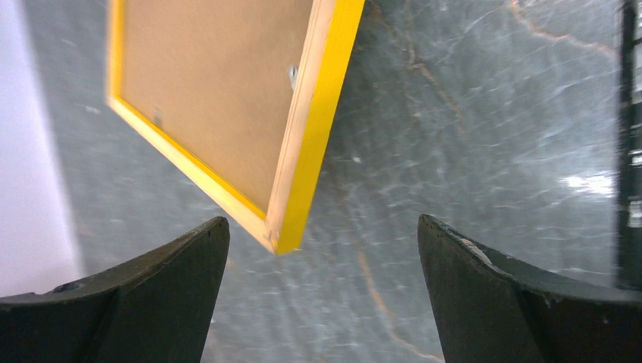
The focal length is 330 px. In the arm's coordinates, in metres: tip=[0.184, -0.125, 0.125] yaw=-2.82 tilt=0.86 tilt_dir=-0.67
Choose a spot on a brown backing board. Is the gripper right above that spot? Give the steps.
Brown backing board: at (210, 51)
Going straight down, the gripper lands at: (406, 181)
Gap right in the picture ≈ -0.130 m
Gap up in the picture ≈ 0.096 m
Picture right, in the arm's axes = (cos(yaw), sin(yaw)) = (cos(-2.82), sin(-2.82)) = (-0.949, -0.316)
Picture up, in the arm's axes = (-sin(yaw), cos(yaw)) = (0.316, -0.949)
Move = gap right * picture right + gap up * picture up = -0.130 * (-0.949, -0.316) + 0.096 * (0.316, -0.949) = (0.154, -0.050) m
Goal = tip + move = (0.184, -0.125) + (0.154, -0.050) = (0.338, -0.175) m
Distance to move = sqrt(0.154^2 + (-0.050)^2) = 0.162 m
Lined up (within 0.02 m)? 0.162 >= 0.02, so no
